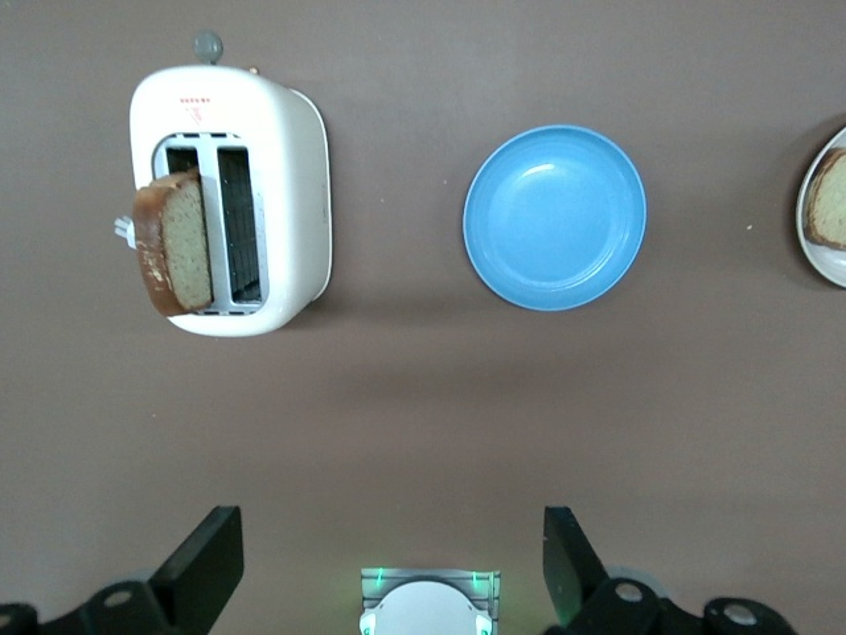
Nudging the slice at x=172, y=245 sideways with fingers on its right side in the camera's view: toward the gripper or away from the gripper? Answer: away from the gripper
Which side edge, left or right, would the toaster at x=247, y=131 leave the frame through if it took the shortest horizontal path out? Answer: left
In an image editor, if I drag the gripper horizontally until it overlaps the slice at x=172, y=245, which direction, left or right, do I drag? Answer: left
